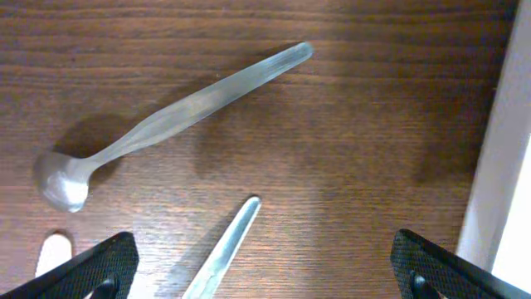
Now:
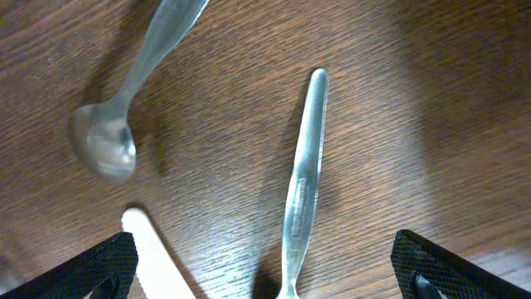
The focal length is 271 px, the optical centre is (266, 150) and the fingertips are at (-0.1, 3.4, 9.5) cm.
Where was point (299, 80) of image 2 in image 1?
[238, 197]
